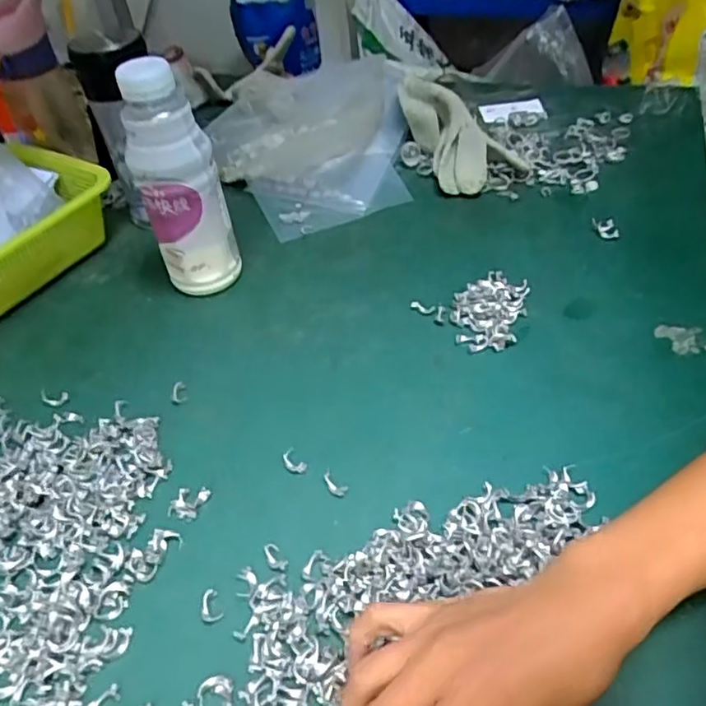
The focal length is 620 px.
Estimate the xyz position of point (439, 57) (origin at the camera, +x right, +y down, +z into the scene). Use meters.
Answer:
(0.265, -0.901, 1.904)

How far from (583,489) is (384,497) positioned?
0.411 feet

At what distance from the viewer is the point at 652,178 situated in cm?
64.4

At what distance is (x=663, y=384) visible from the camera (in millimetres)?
455

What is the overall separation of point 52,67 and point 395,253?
41.7 centimetres

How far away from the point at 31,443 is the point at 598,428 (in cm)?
40.7

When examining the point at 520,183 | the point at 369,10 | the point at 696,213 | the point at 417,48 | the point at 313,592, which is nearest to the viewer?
the point at 313,592

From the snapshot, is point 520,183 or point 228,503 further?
point 520,183

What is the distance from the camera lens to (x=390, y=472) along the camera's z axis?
0.418m

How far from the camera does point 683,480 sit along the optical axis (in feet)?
1.081

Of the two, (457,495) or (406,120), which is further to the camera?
(406,120)

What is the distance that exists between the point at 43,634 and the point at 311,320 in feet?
0.992

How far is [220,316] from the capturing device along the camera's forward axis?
0.551m

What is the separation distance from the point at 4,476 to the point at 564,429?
392 mm

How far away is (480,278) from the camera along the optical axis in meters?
0.546

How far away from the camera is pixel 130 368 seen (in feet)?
1.704

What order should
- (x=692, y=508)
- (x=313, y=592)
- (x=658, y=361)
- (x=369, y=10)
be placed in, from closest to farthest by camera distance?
1. (x=692, y=508)
2. (x=313, y=592)
3. (x=658, y=361)
4. (x=369, y=10)

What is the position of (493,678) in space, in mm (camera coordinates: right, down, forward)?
(57, 132, 253)

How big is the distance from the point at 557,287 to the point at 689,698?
1.083 ft

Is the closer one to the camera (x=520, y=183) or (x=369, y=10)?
(x=520, y=183)

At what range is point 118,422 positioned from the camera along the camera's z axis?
1.528ft

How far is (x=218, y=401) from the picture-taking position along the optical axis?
481 millimetres

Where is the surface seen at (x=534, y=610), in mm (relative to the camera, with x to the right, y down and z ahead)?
(79, 112, 273)
